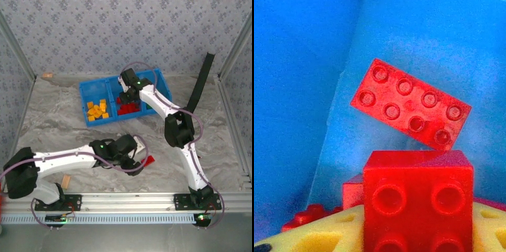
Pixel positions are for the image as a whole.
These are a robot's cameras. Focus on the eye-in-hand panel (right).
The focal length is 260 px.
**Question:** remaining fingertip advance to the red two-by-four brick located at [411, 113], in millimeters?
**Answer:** Estimated 65 millimeters.

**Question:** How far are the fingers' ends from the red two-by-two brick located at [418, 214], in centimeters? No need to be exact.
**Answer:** Around 2 centimeters to the red two-by-two brick located at [418, 214].

